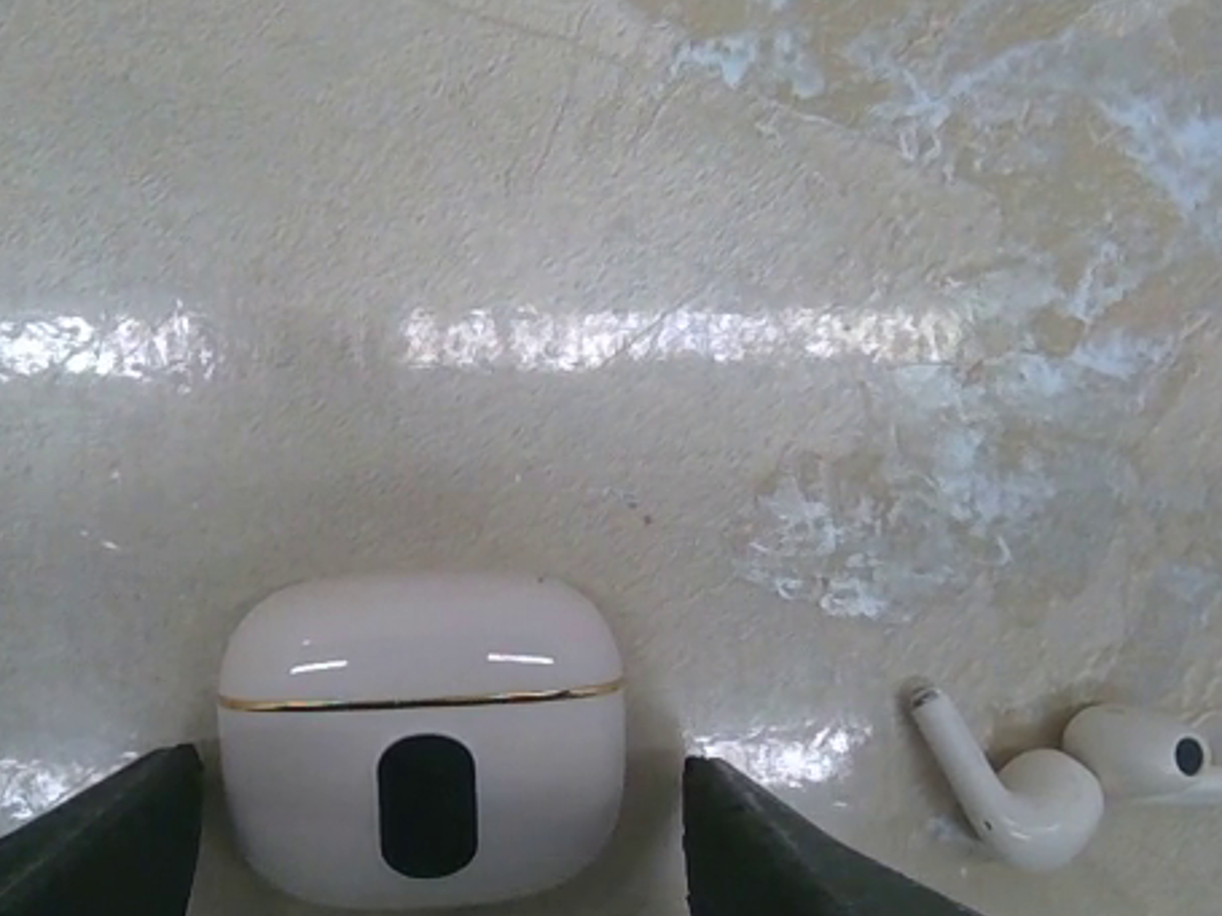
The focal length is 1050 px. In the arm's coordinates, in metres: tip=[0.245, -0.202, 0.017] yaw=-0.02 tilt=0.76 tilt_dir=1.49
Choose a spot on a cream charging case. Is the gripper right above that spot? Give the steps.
Cream charging case: pixel (420, 726)
Spot straight below the gripper: (437, 780)
Offset right in the image ≈ -0.002 m
Offset up in the image ≈ 0.011 m
Image right, in the arm's axes = (cos(yaw), sin(yaw)) = (cos(-0.02), sin(-0.02)) = (1.000, -0.020)
Image up, in the arm's axes = (-sin(yaw), cos(yaw)) = (0.020, 1.000)
Move = offset right · image right + offset up · image up = -0.002 · (1.000, -0.020) + 0.011 · (0.020, 1.000) = (-0.002, 0.011) m
Target = tip + move = (0.245, -0.202) + (-0.002, 0.011) = (0.243, -0.191) m
Distance to move = √((-0.002)² + 0.011²) = 0.011 m
Lined up (within 0.02 m)? 0.011 < 0.02, so yes
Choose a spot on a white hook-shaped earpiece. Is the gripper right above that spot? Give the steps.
White hook-shaped earpiece: pixel (1142, 758)
Spot straight below the gripper: (437, 780)
Offset right in the image ≈ 0.100 m
Offset up in the image ≈ 0.003 m
Image right, in the arm's axes = (cos(yaw), sin(yaw)) = (cos(-0.02), sin(-0.02)) = (1.000, -0.020)
Image up, in the arm's axes = (-sin(yaw), cos(yaw)) = (0.020, 1.000)
Move = offset right · image right + offset up · image up = 0.100 · (1.000, -0.020) + 0.003 · (0.020, 1.000) = (0.100, 0.001) m
Target = tip + move = (0.245, -0.202) + (0.100, 0.001) = (0.345, -0.201) m
Distance to move = √(0.100² + 0.001²) = 0.100 m
Lined up (within 0.02 m)? 0.100 ≥ 0.02, so no
